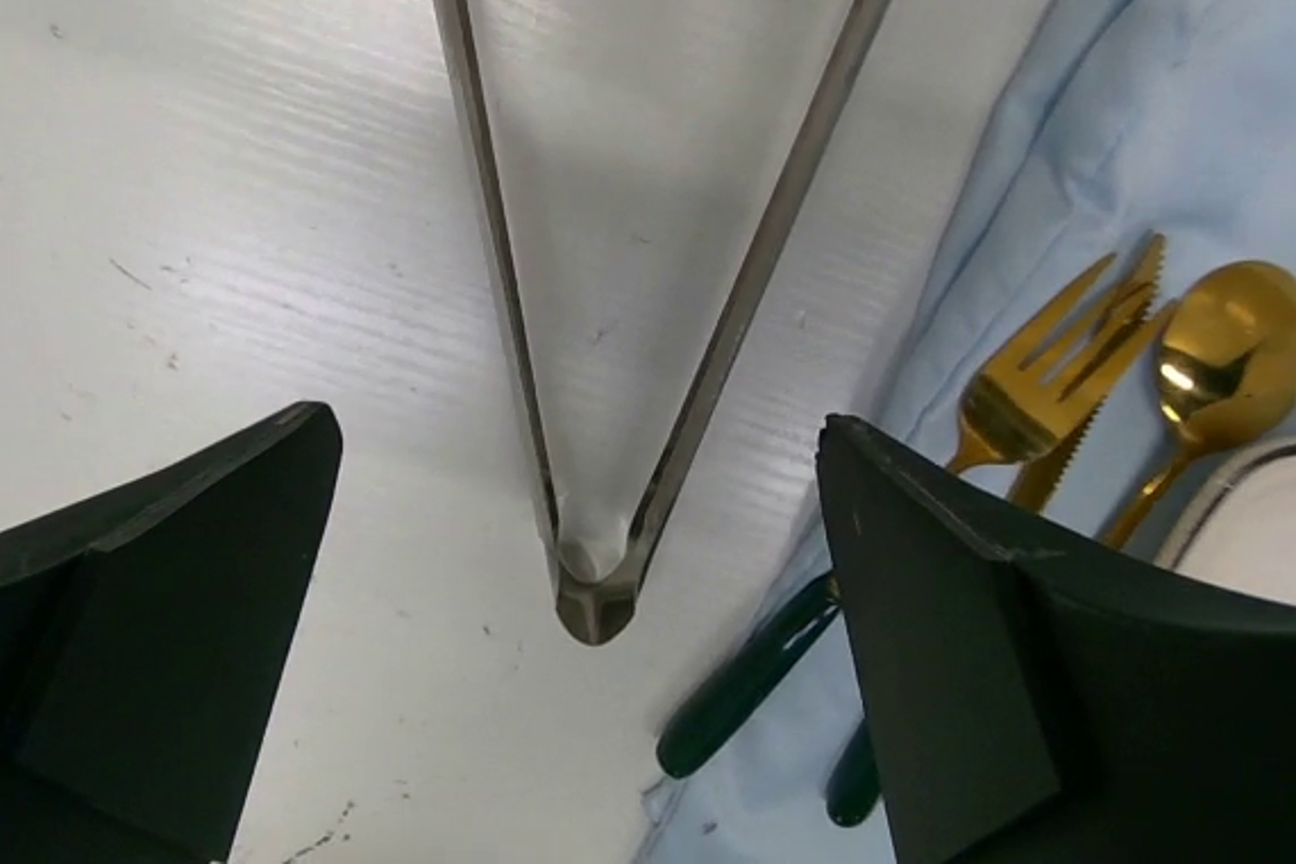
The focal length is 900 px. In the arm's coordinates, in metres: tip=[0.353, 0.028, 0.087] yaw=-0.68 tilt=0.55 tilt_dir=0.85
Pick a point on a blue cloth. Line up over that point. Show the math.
Blue cloth: pixel (1165, 105)
Spot straight below the gripper: (578, 296)
Gap right in the image ≈ 0.125 m
Gap up in the image ≈ 0.049 m
Image right, in the arm's axes = (cos(yaw), sin(yaw)) = (cos(-0.68), sin(-0.68)) = (0.778, -0.629)
Image up, in the arm's axes = (-sin(yaw), cos(yaw)) = (0.629, 0.778)
Move = gap right · image right + gap up · image up = 0.125 · (0.778, -0.629) + 0.049 · (0.629, 0.778) = (0.128, -0.041) m
Goal = tip + move = (0.353, 0.028) + (0.128, -0.041) = (0.481, -0.013) m
Distance to move = √(0.128² + (-0.041)²) = 0.134 m
Lined up before moving (within 0.02 m)? 0.134 ≥ 0.02, so no
